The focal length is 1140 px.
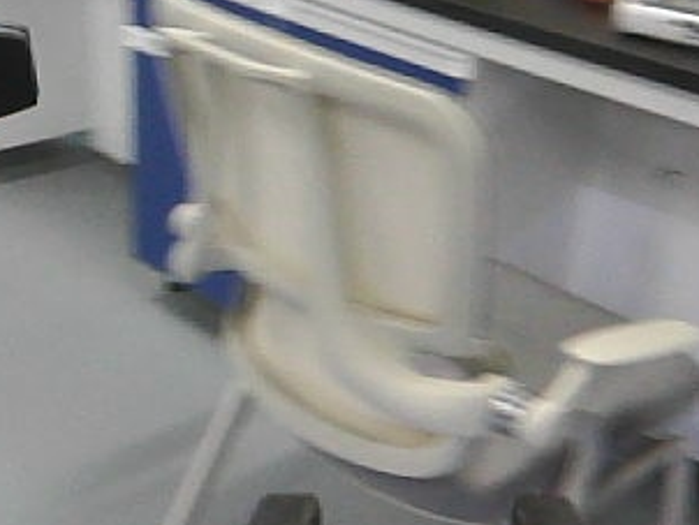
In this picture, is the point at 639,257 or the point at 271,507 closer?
the point at 271,507

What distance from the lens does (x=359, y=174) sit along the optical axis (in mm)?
953

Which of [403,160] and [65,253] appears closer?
[403,160]

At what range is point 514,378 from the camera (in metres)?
1.160

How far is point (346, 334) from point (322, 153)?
6.46 inches

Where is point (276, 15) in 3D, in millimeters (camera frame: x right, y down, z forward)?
(-109, -371, 1736)

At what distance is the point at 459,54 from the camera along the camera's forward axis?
149.9 cm

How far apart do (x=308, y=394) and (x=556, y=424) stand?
27.9 centimetres

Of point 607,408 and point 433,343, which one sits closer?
point 433,343

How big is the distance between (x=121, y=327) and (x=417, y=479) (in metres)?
1.158

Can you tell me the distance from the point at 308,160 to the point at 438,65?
61.5 centimetres

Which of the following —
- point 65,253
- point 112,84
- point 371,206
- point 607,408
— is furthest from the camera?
point 112,84

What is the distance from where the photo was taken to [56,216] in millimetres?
2588

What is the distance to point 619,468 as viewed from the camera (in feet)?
4.114

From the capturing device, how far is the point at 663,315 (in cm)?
183.3

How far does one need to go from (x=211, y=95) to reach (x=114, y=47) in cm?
177.3

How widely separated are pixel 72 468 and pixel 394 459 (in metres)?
0.836

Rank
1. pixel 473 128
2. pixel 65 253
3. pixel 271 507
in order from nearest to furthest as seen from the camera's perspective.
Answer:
1. pixel 271 507
2. pixel 473 128
3. pixel 65 253

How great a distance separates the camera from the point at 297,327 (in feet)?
3.781

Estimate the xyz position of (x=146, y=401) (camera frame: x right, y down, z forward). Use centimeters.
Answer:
(-34.2, 23.5, 195.1)

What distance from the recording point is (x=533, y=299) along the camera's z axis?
1.347 m

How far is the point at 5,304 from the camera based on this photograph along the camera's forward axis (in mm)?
2224

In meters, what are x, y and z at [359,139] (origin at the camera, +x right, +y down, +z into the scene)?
(0.008, -0.100, 0.932)
